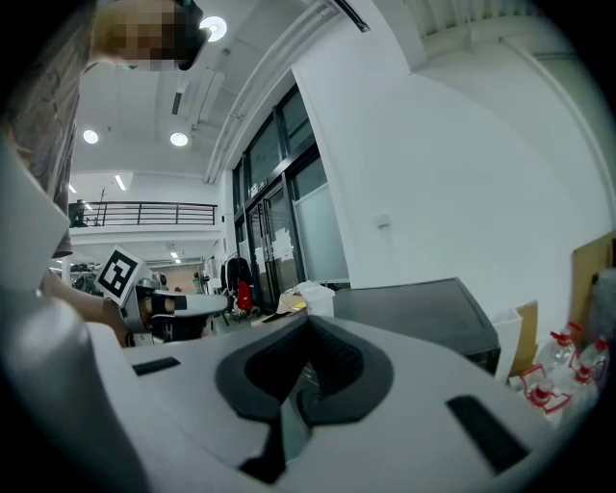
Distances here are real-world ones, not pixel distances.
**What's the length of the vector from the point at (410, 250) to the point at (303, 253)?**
1.47 m.

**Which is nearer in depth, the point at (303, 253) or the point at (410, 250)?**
The point at (410, 250).

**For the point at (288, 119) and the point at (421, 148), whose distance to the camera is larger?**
The point at (288, 119).

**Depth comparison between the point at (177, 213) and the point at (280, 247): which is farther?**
The point at (177, 213).

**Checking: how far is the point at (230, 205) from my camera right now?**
4.15 m.

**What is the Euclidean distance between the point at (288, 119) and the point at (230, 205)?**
2.97 m.

